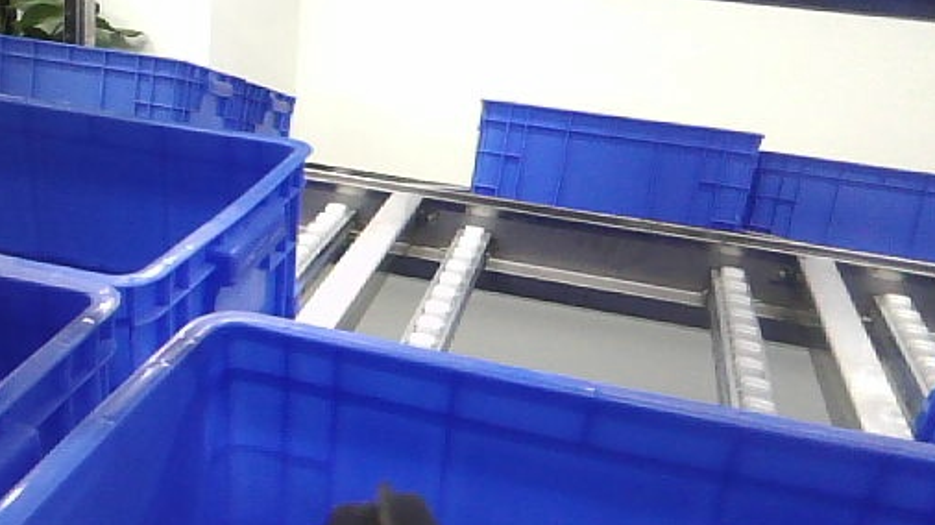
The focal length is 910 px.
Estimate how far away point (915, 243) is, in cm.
165.7
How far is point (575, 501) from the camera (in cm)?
48.0
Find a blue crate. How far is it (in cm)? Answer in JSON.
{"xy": [544, 156], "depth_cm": 146.1}
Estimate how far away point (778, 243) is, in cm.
108.1
